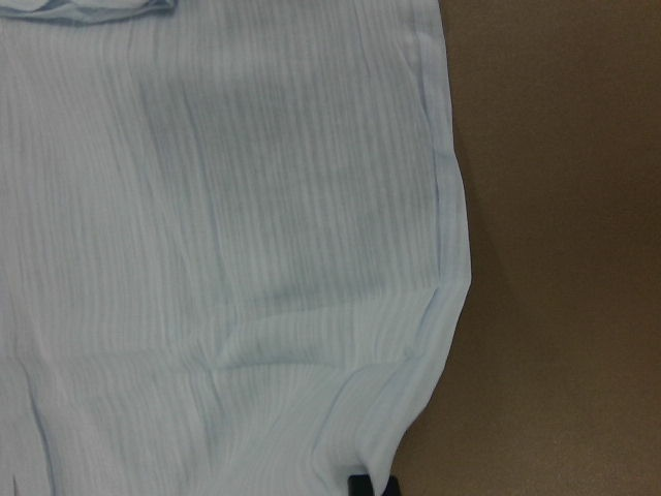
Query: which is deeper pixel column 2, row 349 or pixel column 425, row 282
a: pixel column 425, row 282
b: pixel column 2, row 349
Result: b: pixel column 2, row 349
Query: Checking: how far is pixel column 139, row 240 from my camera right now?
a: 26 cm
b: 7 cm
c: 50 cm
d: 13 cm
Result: a: 26 cm
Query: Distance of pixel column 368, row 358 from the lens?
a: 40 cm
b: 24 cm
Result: b: 24 cm
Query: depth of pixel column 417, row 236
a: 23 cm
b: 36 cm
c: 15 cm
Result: a: 23 cm
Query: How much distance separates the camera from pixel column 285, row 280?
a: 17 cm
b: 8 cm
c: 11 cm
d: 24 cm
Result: d: 24 cm
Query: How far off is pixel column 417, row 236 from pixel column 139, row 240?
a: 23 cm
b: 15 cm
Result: b: 15 cm
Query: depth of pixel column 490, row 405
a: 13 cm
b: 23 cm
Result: b: 23 cm
